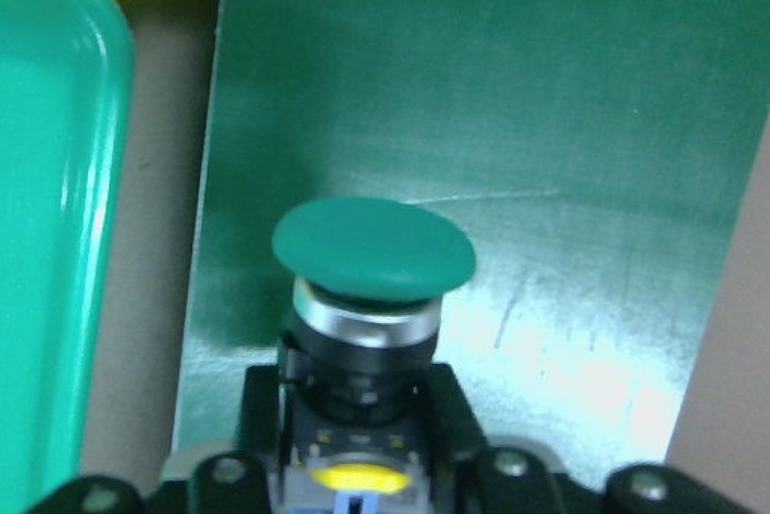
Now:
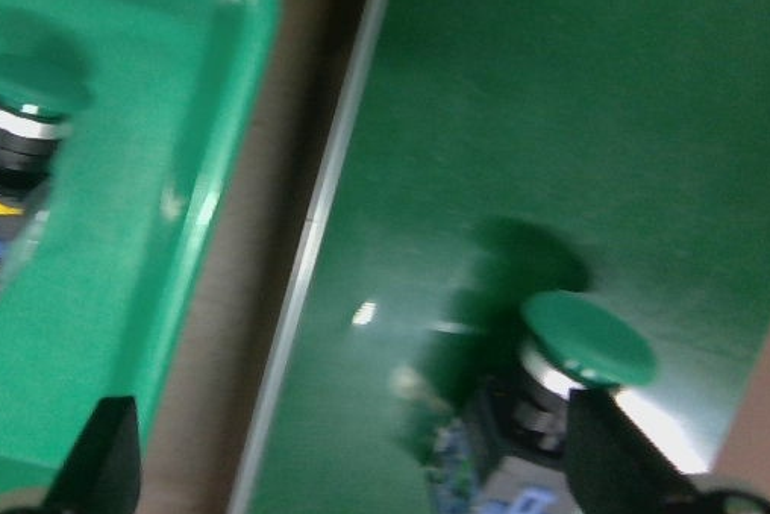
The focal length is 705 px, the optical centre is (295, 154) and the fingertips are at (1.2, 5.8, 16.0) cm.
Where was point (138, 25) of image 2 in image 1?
[2, 77]
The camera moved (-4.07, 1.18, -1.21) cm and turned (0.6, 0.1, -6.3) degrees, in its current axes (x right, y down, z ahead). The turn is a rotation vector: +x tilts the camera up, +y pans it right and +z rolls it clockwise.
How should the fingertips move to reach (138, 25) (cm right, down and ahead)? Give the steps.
Same point in image 1: (2, 77)
Lens distortion: small
Without the rotation = (2, 77) rotated by (-0.6, -0.1, 6.3) degrees = (11, 53)
Parallax in x = 11 - 138 = -127 px
Pixels from centre = 11 - 295 = -284 px
Depth = (focal length × move right - pixels from centre × move ahead) / parallax = (705 × (-4.07) - (-284) × (-1.21)) / (-127) = (-2869.35 - 343.64) / (-127) = -3212.99 / (-127) = 25.3 cm
Right of the camera = (x - centre x) × depth / focal length = (138 - 295) × 25.3 / 705 = -5.6 cm
Down from the camera = (y - centre y) × depth / focal length = (25 - 154) × 25.3 / 705 = -4.6 cm
From the fingertips = (right, down, depth) - fingertips = (-5.6, -4.6, 25.3) - (1.2, 5.8, 16.0) = (-6.8, -10.4, 9.3) cm
Is that point where the fingertips would close? no
